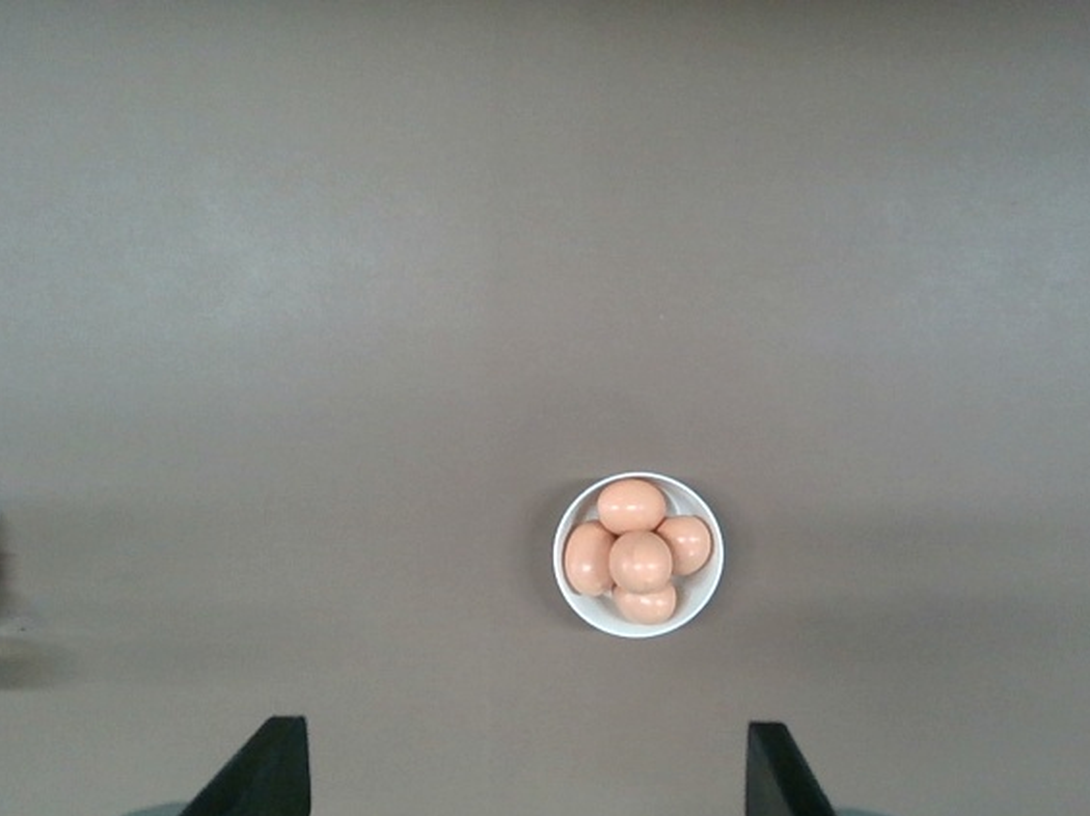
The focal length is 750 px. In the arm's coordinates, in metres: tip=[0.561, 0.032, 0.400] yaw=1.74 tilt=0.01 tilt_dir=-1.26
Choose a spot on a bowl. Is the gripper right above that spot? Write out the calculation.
Bowl: pixel (697, 589)
Spot straight below the gripper: (568, 483)
Error right in the picture ≈ 0.091 m
Error up in the picture ≈ -0.071 m
Picture right, in the arm's axes = (cos(yaw), sin(yaw)) = (cos(1.74), sin(1.74)) = (-0.168, 0.986)
Picture up, in the arm's axes = (-sin(yaw), cos(yaw)) = (-0.986, -0.168)
Move = error right · picture right + error up · picture up = 0.091 · (-0.168, 0.986) + (-0.071) · (-0.986, -0.168) = (0.055, 0.102) m
New position = tip + move = (0.561, 0.032) + (0.055, 0.102) = (0.616, 0.134) m
Distance to move = √(0.055² + 0.102²) = 0.116 m
Lined up (within 0.02 m)? 0.116 ≥ 0.02, so no
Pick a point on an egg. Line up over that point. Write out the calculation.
Egg: pixel (631, 502)
Spot straight below the gripper: (568, 483)
Error right in the picture ≈ 0.045 m
Error up in the picture ≈ -0.007 m
Picture right, in the arm's axes = (cos(yaw), sin(yaw)) = (cos(1.74), sin(1.74)) = (-0.168, 0.986)
Picture up, in the arm's axes = (-sin(yaw), cos(yaw)) = (-0.986, -0.168)
Move = error right · picture right + error up · picture up = 0.045 · (-0.168, 0.986) + (-0.007) · (-0.986, -0.168) = (-0.001, 0.046) m
New position = tip + move = (0.561, 0.032) + (-0.001, 0.046) = (0.560, 0.078) m
Distance to move = √((-0.001)² + 0.046²) = 0.046 m
Lined up already (within 0.02 m)? 0.046 ≥ 0.02, so no
